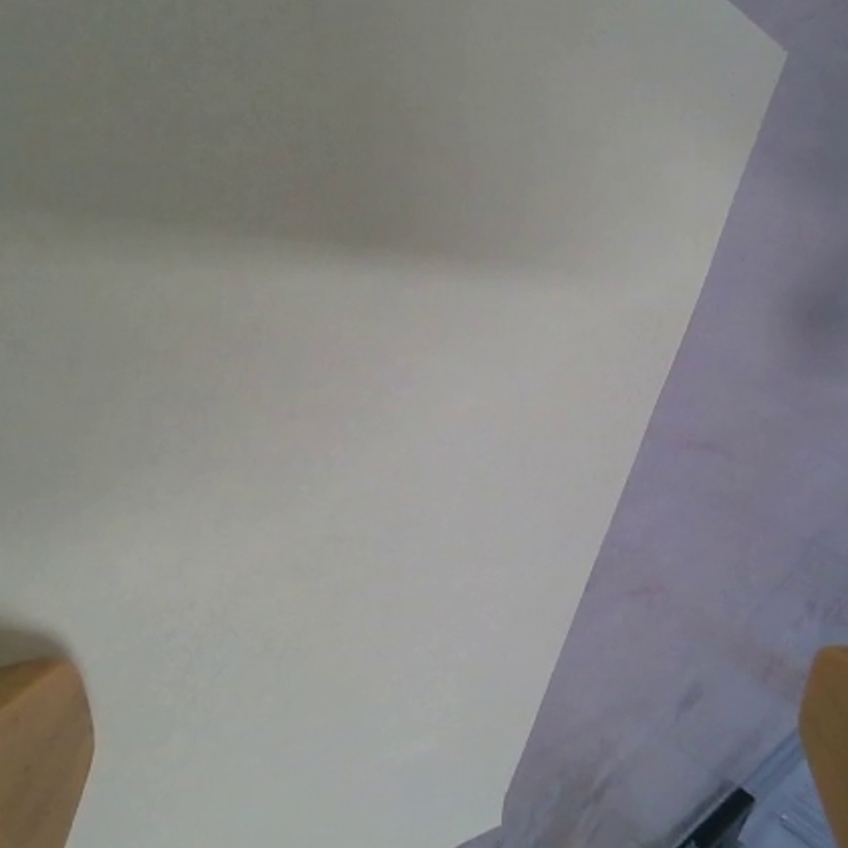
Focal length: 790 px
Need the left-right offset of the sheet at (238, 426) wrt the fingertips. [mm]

left 24 mm

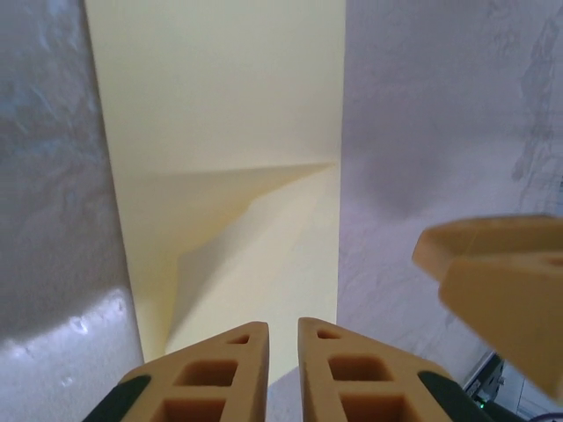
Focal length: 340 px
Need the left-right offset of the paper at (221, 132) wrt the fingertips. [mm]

left 20 mm

